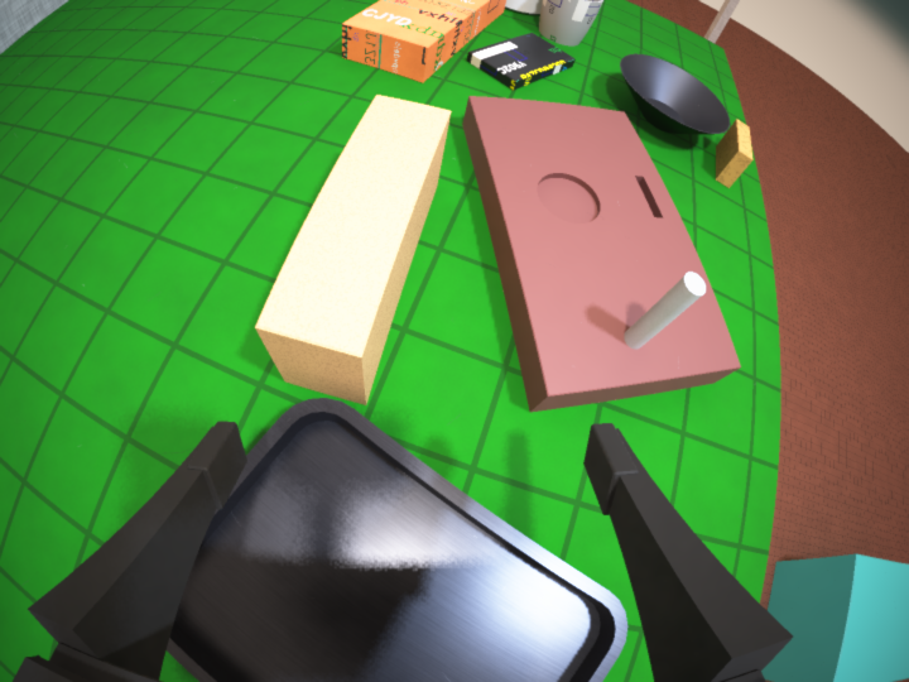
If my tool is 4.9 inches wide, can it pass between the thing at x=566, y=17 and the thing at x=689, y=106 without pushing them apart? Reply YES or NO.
NO
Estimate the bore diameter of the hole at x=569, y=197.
1.5 inches
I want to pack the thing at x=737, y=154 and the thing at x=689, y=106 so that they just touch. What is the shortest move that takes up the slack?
0.2 inches
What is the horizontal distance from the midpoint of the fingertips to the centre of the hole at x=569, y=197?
7.0 inches
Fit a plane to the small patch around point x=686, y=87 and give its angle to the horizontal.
45 degrees
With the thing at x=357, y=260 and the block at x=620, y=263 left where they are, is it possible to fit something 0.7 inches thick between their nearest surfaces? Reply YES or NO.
YES
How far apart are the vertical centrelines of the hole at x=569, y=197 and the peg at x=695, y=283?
3.6 inches
